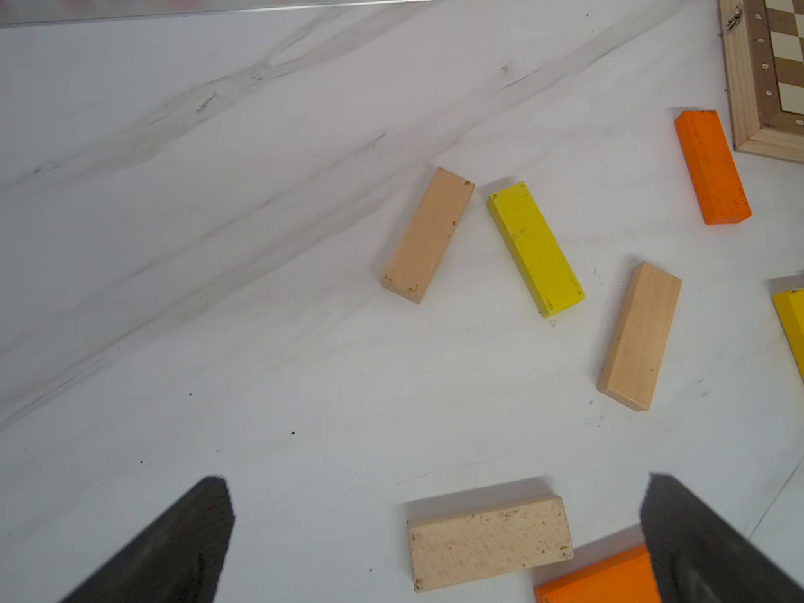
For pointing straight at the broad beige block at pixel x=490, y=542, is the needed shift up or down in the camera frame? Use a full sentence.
In image space, the end effector points at the broad beige block at pixel x=490, y=542 after moving down.
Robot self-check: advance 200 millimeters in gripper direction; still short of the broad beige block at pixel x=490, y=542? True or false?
False.
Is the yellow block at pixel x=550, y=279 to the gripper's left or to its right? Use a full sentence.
To line up with the yellow block at pixel x=550, y=279, the gripper must shift right.
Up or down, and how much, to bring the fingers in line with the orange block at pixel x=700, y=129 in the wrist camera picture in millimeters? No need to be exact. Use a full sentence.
The up/down move of the end effector in its own frame that lines it up with the orange block at pixel x=700, y=129 is 18 millimeters up.
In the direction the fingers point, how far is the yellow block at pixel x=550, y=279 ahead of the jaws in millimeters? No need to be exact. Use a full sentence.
Along where the gripper points, the separation between its tips and the yellow block at pixel x=550, y=279 is 188 millimeters.
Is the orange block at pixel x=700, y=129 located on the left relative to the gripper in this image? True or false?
False.
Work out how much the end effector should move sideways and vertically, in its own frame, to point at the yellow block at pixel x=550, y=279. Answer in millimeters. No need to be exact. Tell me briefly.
You'd move 73 millimeters right and 54 millimeters down.
